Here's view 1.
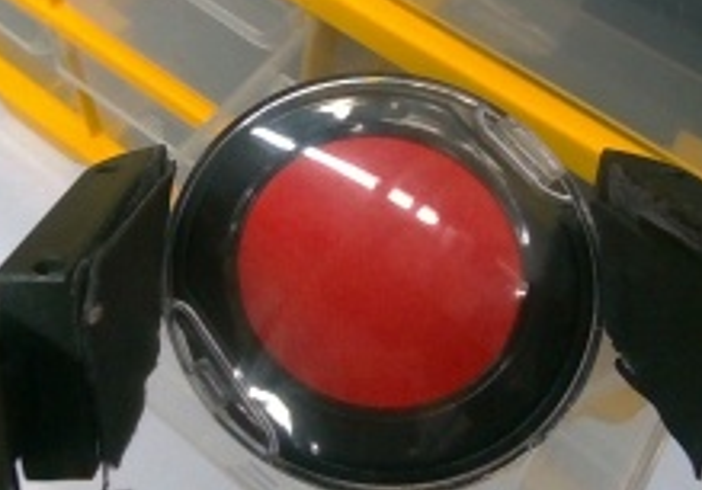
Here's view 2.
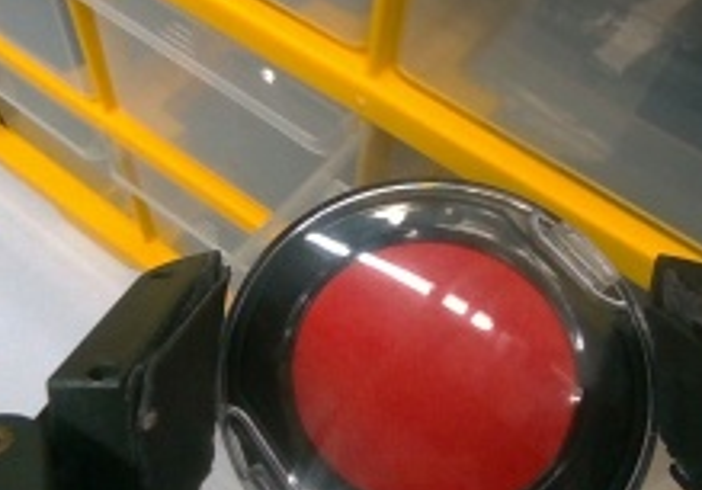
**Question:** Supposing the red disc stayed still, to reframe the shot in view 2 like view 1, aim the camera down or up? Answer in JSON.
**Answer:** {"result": "down"}

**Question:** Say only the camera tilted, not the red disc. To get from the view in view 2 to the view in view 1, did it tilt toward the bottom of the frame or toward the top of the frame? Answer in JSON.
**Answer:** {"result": "toward the bottom of the frame"}

